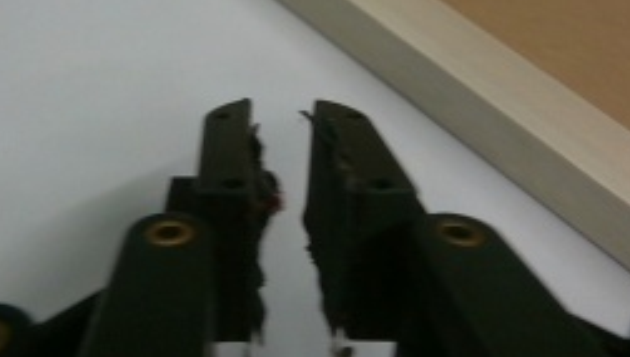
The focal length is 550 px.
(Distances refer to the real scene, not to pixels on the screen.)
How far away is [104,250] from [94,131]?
1.34 inches

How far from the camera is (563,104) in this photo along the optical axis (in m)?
0.164

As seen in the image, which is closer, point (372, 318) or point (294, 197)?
point (372, 318)

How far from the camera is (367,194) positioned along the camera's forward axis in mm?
80

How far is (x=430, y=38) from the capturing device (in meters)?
0.163

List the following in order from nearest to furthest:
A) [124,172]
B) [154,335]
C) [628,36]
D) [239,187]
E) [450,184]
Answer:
[154,335] < [239,187] < [124,172] < [450,184] < [628,36]

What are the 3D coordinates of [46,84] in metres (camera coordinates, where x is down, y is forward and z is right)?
(-0.026, 0.144, -0.076)

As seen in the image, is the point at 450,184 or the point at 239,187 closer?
the point at 239,187

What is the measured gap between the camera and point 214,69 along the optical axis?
0.526ft

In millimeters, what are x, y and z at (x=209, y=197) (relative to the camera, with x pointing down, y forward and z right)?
(3, 77, -15)

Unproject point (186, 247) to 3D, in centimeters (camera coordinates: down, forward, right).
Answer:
(0.9, 6.8, -1.6)

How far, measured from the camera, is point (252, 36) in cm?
17.0

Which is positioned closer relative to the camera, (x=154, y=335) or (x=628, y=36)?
(x=154, y=335)

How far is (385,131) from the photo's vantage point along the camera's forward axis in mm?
164

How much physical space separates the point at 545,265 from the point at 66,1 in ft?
0.520

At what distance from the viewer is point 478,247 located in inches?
2.87

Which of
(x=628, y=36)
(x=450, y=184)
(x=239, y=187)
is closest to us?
(x=239, y=187)

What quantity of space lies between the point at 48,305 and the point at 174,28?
0.090 metres

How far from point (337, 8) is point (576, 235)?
0.305 ft

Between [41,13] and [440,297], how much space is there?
147 millimetres

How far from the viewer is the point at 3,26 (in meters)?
0.149

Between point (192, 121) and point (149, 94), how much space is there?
15mm

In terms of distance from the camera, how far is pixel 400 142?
6.44 inches
